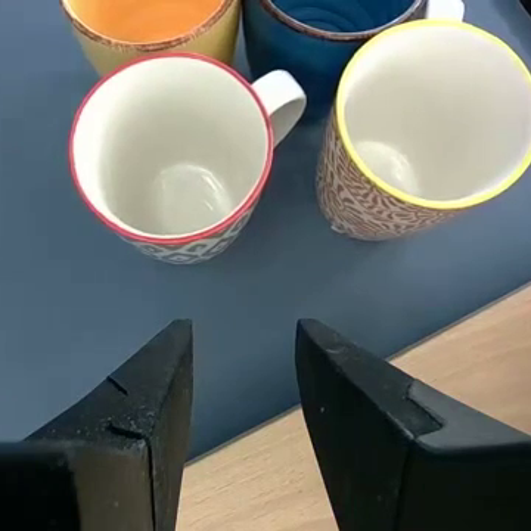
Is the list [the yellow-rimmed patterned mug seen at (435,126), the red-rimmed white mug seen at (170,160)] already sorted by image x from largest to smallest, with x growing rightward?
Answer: yes
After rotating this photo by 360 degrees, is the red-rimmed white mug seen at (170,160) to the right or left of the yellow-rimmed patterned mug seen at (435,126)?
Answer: left
